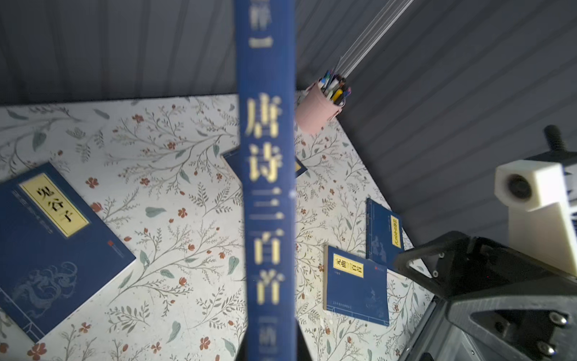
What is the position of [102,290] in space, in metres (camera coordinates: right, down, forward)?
(-0.257, 0.143, 0.309)

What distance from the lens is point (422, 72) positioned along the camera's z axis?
0.683 metres

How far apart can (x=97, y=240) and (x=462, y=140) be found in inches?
31.45

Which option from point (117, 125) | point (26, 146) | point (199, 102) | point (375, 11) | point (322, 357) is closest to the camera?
point (26, 146)

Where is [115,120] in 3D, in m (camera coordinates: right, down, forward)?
(-0.314, -0.102, 0.422)

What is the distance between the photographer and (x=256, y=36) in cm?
4.6

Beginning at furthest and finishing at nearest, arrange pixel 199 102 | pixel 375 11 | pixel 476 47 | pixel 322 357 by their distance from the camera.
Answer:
pixel 375 11 → pixel 476 47 → pixel 199 102 → pixel 322 357

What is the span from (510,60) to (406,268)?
1.913ft

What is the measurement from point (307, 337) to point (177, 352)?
234 mm

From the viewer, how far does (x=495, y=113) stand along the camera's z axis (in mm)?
599

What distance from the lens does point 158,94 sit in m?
0.503

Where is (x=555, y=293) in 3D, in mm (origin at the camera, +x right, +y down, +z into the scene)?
(161, 64, 156)

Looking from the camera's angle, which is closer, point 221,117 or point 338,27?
point 221,117

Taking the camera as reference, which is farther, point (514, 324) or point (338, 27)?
point (338, 27)

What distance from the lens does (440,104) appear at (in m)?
0.669

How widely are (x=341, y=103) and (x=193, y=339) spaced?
594mm

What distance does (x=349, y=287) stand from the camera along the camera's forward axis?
0.545m

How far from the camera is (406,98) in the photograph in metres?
0.721

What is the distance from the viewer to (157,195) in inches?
15.94

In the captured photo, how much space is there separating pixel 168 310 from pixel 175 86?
41.2 cm

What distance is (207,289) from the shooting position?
1.264ft

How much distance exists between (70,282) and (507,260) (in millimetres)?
470

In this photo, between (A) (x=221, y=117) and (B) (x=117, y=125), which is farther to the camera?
(A) (x=221, y=117)
